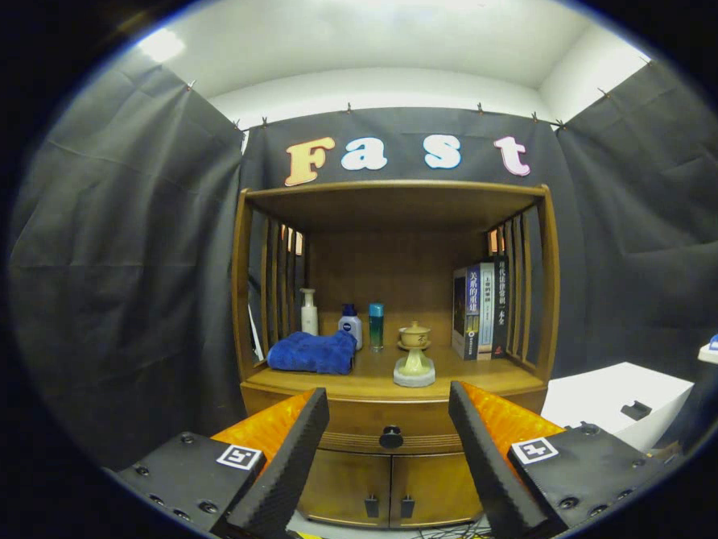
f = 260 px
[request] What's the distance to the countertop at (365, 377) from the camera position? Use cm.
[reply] 47 centimetres.
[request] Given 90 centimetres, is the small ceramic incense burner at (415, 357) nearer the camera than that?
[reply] Yes.
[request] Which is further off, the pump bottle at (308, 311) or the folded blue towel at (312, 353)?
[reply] The pump bottle.
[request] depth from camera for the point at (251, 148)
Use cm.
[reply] 141 centimetres.
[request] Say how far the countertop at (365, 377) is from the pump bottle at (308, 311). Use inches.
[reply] 11 inches.
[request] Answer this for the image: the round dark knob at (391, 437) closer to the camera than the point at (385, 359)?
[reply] Yes.
